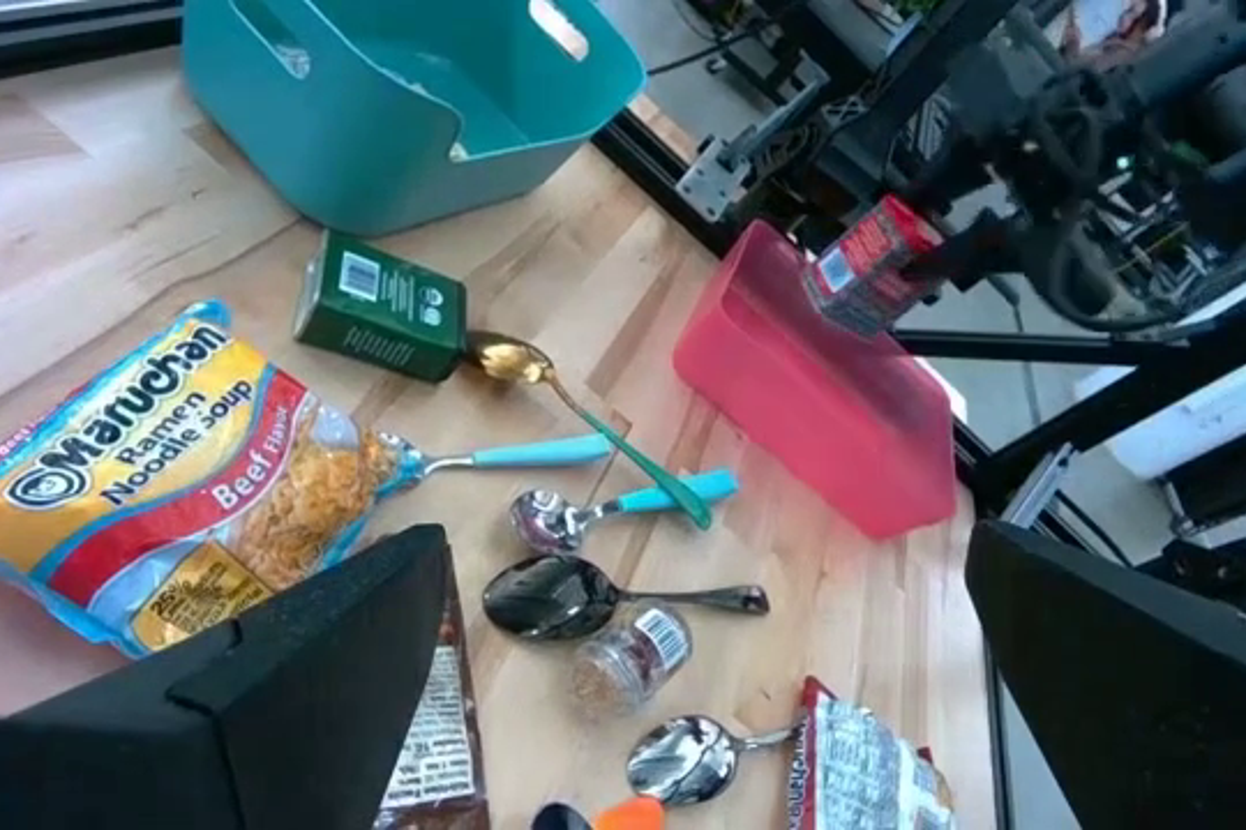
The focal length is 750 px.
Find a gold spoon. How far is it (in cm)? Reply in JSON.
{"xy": [511, 358], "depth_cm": 44.2}
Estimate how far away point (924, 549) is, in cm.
65.9
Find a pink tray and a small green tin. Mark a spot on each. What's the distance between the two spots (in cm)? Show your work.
Pink tray: at (778, 383), depth: about 54.5 cm
Small green tin: at (384, 310), depth: about 38.4 cm
Difference in the image plane: about 23.4 cm
Depth difference = 54.5 - 38.4 = 16.1 cm
Straight-line distance = sqrt(difference in the image plane^2 + depth difference^2) = sqrt(23.4^2 + 16.1^2) = 28.4 cm
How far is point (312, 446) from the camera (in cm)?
31.0
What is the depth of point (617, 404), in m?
0.510
